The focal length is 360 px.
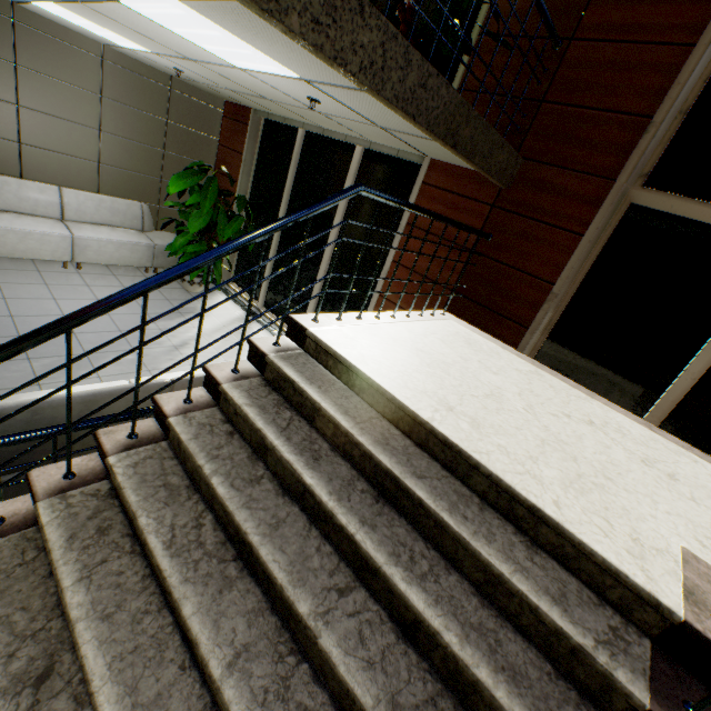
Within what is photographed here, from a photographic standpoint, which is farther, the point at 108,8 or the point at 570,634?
the point at 108,8

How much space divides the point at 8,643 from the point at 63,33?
24.2 ft

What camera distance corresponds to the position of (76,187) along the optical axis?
6.04 m

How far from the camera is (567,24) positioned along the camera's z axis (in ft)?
10.8

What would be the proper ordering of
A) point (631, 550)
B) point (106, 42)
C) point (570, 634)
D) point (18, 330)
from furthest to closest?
point (106, 42) > point (18, 330) > point (631, 550) > point (570, 634)

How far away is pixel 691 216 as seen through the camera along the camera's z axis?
3.00 m

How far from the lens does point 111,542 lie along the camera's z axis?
1703 millimetres

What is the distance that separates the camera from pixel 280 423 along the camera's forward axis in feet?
6.73

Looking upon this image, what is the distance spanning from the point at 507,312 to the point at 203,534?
352 centimetres

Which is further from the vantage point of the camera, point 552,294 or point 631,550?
point 552,294

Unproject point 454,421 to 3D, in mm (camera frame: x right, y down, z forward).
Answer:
(568, 377, 2029)

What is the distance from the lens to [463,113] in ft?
8.66

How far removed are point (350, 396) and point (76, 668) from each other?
168cm

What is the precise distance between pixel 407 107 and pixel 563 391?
2608 mm

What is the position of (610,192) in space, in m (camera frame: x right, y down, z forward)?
(2.29, -1.46, 3.20)

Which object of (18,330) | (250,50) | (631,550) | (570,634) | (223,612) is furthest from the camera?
(18,330)

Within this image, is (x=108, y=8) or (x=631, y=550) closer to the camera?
(x=631, y=550)

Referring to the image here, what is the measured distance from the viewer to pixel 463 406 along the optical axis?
88.4 inches

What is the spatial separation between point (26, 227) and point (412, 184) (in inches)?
223

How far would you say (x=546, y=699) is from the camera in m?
1.24

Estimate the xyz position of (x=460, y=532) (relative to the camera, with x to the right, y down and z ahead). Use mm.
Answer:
(457, 771, 1547)

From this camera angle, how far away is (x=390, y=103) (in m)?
2.14

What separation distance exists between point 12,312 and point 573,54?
672cm
